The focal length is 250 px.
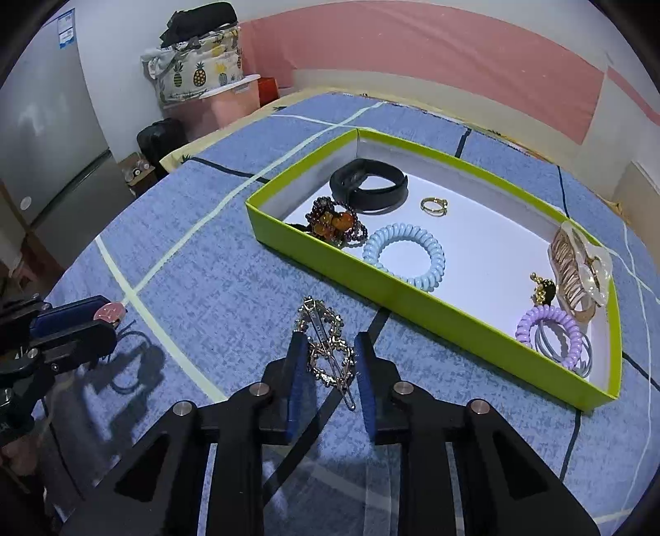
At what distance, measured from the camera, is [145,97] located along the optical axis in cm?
91.5

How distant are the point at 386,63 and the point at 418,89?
0.742 ft

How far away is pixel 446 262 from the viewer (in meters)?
0.158

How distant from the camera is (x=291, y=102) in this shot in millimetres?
1118

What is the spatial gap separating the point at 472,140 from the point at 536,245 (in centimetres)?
19.2

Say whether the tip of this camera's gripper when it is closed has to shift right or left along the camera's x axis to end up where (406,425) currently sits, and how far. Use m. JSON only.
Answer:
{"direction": "right", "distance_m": 0.023}

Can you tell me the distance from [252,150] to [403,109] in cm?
25.8

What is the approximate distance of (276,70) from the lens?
4.224 feet

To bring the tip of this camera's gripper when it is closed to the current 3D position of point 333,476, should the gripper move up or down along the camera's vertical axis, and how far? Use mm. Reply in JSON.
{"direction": "down", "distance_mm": 54}

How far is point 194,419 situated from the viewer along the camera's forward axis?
6.1 centimetres

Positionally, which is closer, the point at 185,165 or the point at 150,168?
the point at 185,165

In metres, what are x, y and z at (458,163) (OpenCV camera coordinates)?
(0.115, -0.101, 0.188)

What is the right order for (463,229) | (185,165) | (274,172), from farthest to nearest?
(185,165)
(274,172)
(463,229)

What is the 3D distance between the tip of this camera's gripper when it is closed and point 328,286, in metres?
0.037

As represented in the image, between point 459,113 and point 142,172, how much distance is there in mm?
1723

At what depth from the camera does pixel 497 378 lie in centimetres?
11.1

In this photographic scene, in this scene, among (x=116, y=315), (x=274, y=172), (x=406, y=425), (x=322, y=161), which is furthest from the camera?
(x=274, y=172)

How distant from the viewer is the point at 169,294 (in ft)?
0.494

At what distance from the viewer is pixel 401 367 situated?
120 mm

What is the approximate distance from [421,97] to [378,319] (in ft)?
4.537

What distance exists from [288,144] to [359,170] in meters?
0.117

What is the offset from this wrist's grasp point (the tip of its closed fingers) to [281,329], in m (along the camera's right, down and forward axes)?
(-0.027, -0.008, 0.006)

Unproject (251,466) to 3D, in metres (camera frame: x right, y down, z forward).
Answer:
(-0.019, 0.047, 0.048)

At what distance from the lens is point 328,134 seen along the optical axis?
27.6 cm

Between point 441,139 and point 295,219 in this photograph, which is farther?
point 441,139

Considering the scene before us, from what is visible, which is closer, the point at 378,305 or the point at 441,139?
the point at 378,305

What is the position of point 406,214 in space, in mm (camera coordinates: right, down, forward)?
(60, -48, 186)
